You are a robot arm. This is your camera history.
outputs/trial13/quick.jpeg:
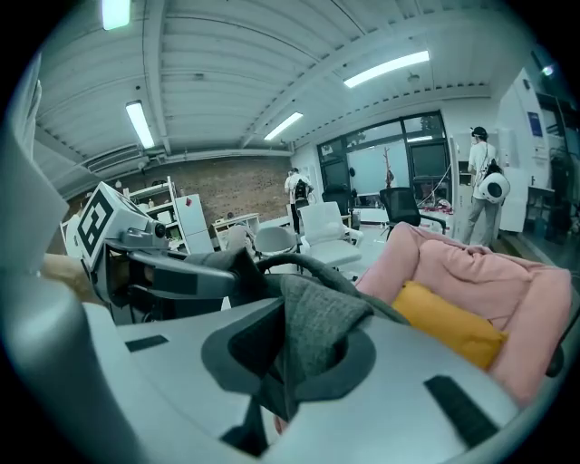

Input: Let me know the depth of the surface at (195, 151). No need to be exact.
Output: About 292 centimetres
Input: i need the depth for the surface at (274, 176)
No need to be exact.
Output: About 457 centimetres
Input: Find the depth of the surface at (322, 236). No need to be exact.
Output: About 156 centimetres
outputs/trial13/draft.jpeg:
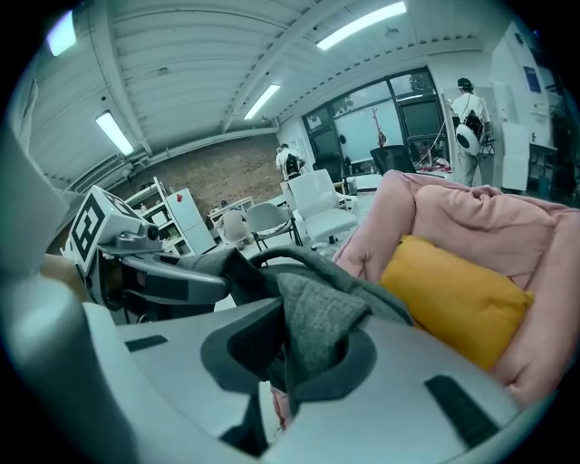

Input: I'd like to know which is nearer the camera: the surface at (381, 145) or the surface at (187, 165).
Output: The surface at (381, 145)
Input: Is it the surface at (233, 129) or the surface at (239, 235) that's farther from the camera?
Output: The surface at (233, 129)
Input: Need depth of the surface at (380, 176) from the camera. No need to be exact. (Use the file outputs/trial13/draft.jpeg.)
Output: About 292 centimetres
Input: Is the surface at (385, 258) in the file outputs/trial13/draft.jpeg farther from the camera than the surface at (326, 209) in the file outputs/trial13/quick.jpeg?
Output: No
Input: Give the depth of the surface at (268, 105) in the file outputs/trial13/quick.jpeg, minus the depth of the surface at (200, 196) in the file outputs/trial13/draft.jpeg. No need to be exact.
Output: -103 centimetres
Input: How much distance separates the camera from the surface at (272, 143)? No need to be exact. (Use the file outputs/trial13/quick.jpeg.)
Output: About 406 centimetres
